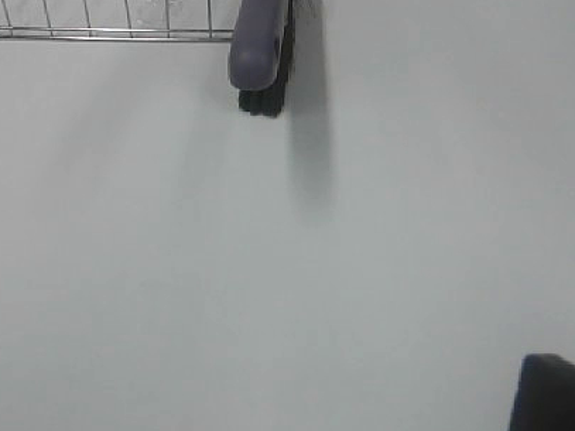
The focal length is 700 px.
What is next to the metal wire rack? A brush with a dark handle is next to the wire rack.
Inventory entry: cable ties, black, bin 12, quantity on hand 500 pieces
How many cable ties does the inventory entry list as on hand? The entry lists 500 pieces on hand.
How much distance separates the camera from the spot at pixel (479, 41) in millimeters? A rough figure will do. Depth: 647 millimetres.
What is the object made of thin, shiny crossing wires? It looks like a metal wire rack or basket.
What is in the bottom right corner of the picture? It is a dark, rounded piece that is probably part of the gripper.
